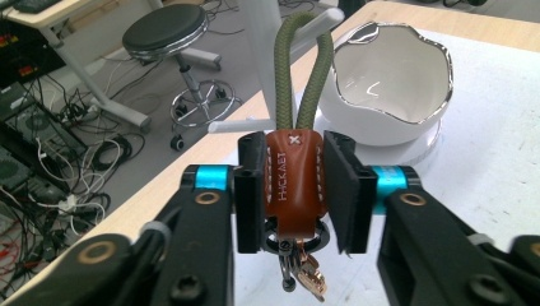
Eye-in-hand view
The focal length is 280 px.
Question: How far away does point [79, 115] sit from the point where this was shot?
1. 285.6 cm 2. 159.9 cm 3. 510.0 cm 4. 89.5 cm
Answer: 2.

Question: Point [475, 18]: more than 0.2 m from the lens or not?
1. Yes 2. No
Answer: 1.

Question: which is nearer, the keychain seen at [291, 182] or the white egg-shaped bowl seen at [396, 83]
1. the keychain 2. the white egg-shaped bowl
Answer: 1.

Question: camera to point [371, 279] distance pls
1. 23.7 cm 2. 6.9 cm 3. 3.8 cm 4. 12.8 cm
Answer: 1.

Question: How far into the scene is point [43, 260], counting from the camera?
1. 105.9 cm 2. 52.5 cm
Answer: 1.

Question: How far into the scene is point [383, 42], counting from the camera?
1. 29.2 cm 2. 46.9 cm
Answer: 1.

